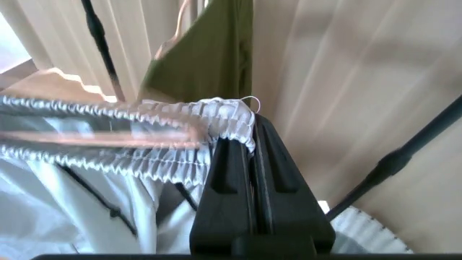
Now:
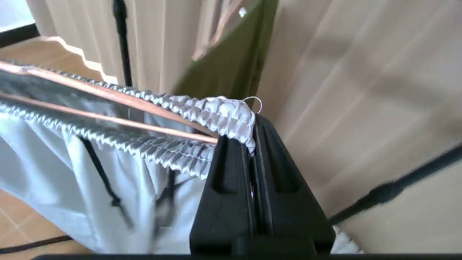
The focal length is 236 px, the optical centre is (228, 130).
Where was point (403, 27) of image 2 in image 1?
out of view
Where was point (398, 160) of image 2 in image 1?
[408, 127]
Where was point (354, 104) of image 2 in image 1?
[349, 77]
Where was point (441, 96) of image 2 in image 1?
[438, 51]
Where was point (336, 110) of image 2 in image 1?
[332, 87]
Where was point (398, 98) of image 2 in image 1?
[393, 62]
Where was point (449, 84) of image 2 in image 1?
[444, 37]
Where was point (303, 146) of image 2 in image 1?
[308, 130]
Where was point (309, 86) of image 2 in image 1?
[300, 68]
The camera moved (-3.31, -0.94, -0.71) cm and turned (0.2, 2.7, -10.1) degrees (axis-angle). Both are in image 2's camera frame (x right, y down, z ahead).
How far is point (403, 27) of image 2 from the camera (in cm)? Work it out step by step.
Match in image 1: out of view, so can't triangulate
Depth by eye ~ 46.2 cm
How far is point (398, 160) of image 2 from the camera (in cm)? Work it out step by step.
Match in image 1: (408, 127)
Lens distortion: small
Corrected for the turn = (408, 127) rotated by (-0.2, -2.7, 10.1) degrees = (389, 158)
Shift in x = 389 - 398 = -9 px, too small to triangulate
Depth by eye ~ 69.1 cm
